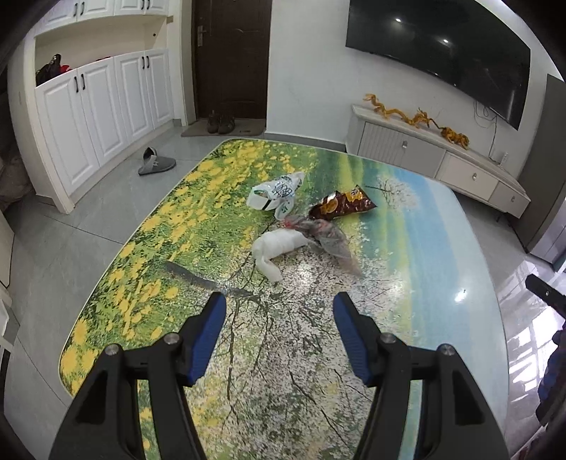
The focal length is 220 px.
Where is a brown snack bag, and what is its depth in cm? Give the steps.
Position in the image: (335, 205)
Edge pixels: (337, 190), (343, 215)
Size in the image = sqrt((343 - 337)**2 + (215 - 190)**2) = 26 px
Real size ~ 3.6 cm
Distance = focal length * real size / size in the image = 220 * 3.6 / 26 = 30.5 cm
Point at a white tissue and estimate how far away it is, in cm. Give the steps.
Position in the image: (274, 243)
Edge pixels: (260, 271), (291, 229)
Size in the image = sqrt((291 - 260)**2 + (271 - 229)**2) = 52 px
Real size ~ 5.7 cm
Distance = focal length * real size / size in the image = 220 * 5.7 / 52 = 24.1 cm
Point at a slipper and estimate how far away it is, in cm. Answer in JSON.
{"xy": [154, 163], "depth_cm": 122.8}
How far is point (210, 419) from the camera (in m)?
0.13
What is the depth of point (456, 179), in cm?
110.6
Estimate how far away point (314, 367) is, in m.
0.17
